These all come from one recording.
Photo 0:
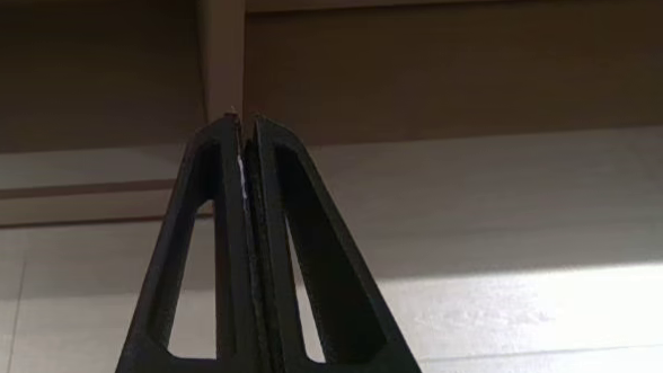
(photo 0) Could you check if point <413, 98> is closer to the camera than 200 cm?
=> Yes
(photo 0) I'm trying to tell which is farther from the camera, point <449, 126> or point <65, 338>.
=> point <449, 126>
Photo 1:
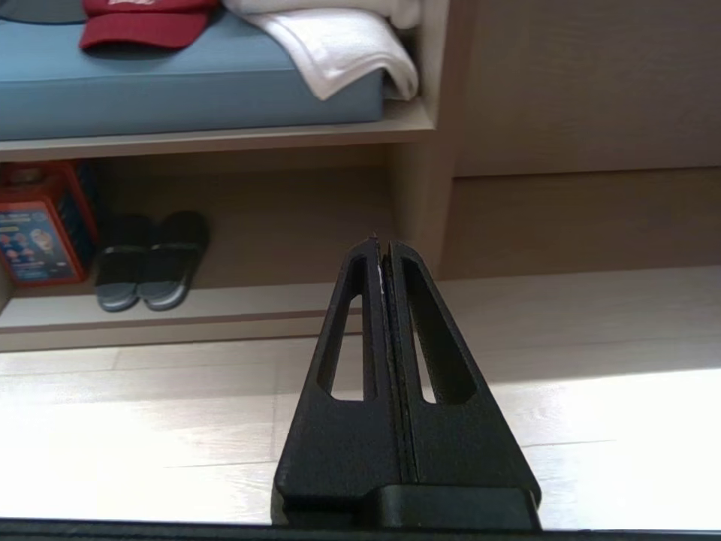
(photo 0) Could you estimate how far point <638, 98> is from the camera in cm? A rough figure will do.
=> It's roughly 131 cm from the lens.
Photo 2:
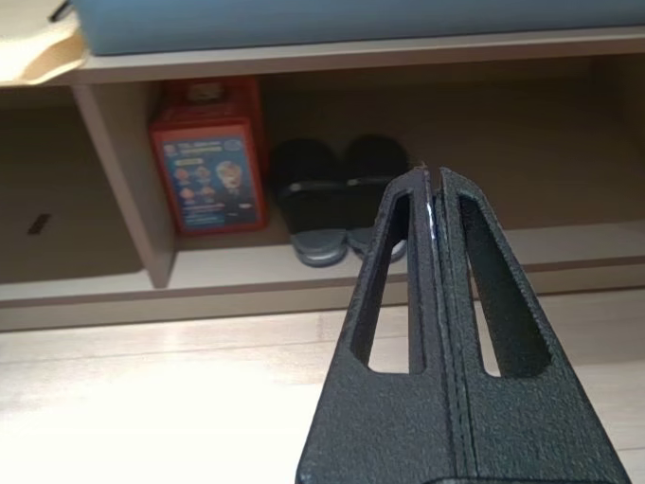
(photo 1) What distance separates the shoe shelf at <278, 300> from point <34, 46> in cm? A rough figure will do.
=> approx 54 cm
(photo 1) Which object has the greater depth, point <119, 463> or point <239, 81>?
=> Point <119, 463> sits farther back.
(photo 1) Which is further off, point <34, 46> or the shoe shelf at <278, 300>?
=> I'd go with the shoe shelf at <278, 300>.
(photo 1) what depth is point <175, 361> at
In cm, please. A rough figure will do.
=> Estimated at 91 cm.
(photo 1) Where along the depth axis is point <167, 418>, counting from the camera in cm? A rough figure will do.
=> Looks like 82 cm.
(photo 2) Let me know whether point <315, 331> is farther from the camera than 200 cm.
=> No
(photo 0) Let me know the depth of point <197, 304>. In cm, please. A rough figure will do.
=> That's 86 cm.
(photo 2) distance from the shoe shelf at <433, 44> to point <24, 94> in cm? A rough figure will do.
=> It comes to 90 cm.
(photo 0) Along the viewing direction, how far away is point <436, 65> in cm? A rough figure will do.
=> It's roughly 133 cm from the lens.
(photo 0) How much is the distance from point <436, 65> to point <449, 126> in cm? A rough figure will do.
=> Approximately 17 cm.
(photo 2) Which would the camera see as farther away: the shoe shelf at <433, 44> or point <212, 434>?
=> Point <212, 434> is the more distant one.
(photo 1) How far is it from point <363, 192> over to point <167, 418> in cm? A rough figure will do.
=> My estimate is 66 cm.
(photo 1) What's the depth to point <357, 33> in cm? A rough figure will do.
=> 65 cm or so.
